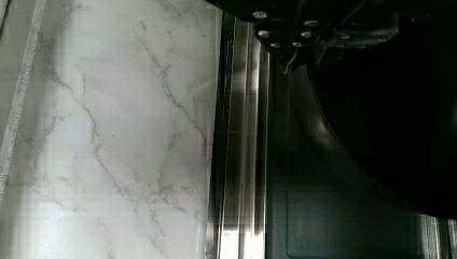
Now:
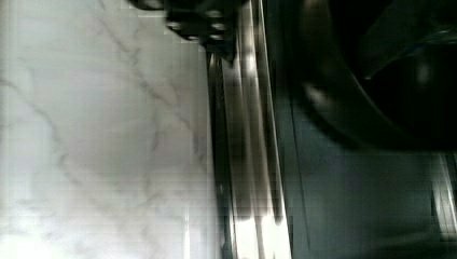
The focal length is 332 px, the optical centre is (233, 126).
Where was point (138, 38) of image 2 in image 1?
[169, 56]
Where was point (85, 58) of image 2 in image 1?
[125, 70]
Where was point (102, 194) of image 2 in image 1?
[124, 180]
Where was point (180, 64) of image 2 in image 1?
[202, 81]
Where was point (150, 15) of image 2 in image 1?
[182, 38]
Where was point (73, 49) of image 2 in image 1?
[117, 61]
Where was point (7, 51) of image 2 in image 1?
[66, 59]
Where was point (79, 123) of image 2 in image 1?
[113, 121]
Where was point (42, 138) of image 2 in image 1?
[84, 130]
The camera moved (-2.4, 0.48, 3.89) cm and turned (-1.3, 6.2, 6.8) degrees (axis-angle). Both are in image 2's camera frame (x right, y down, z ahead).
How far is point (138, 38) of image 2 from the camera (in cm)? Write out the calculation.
In image 1: (169, 56)
Lens distortion: small
Corrected for the turn = (169, 56) rotated by (1.3, -6.2, -6.8) degrees = (122, 57)
Disparity in y = 57 - 38 = 19 px
Pixels from centre = 57 - 126 = -69 px
Depth = (focal length · move down - pixels from centre · move ahead) / disparity = (332 · 0.48 - (-69) · 3.89) / 19 = (159.36 - (-268.41)) / 19 = 427.77 / 19 = 22.5 cm
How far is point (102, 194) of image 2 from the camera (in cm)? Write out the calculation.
In image 1: (124, 180)
Lens distortion: small
Corrected for the turn = (124, 180) rotated by (1.3, -6.2, -6.8) degrees = (90, 190)
Disparity in x = 90 - 102 = -12 px
Pixels from centre = 90 - 233 = -143 px
Depth = (focal length · move right - pixels from centre · move ahead) / disparity = (332 · (-2.4) - (-143) · 3.89) / (-12) = (-796.8 - (-556.27)) / (-12) = -240.53 / (-12) = 20.0 cm
